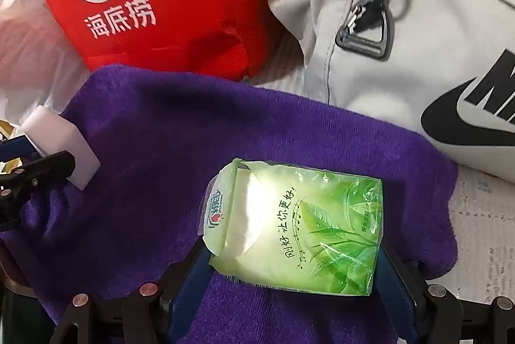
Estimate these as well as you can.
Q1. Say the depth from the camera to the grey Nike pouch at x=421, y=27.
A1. ~109 mm

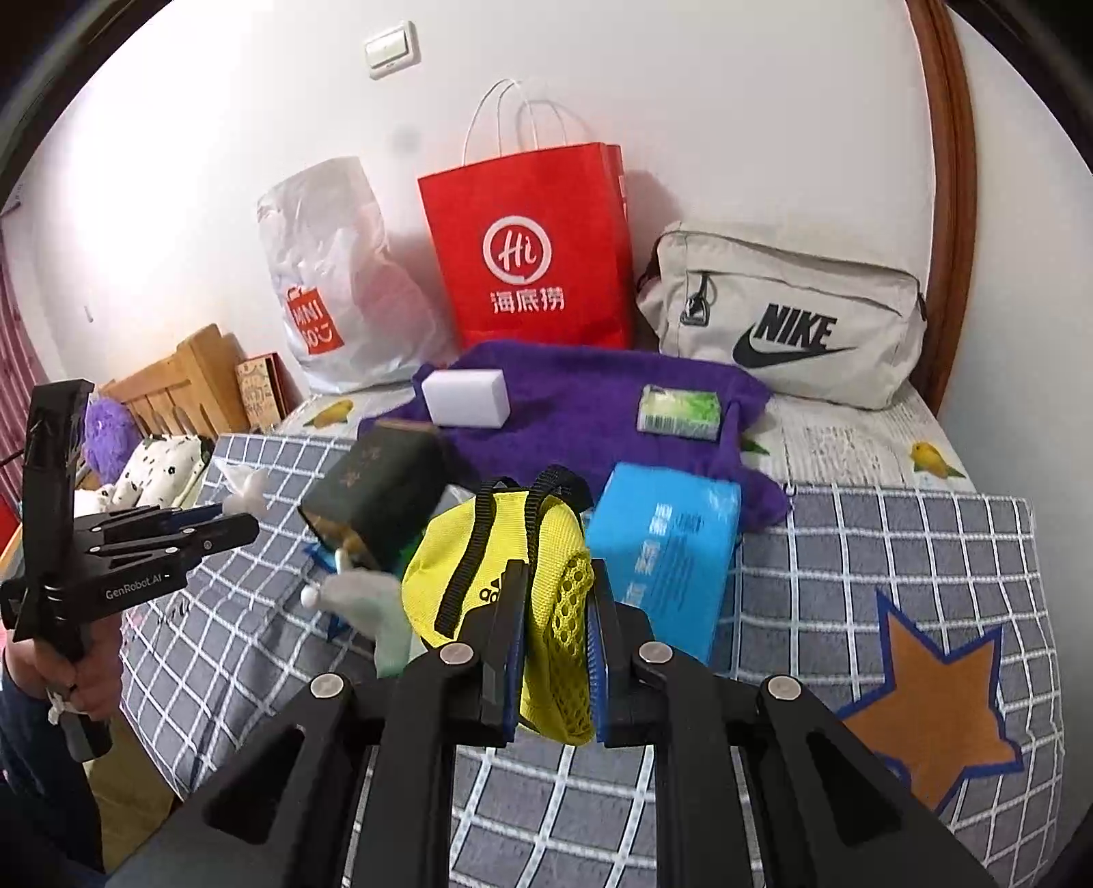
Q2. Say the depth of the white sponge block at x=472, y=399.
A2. ~398 mm

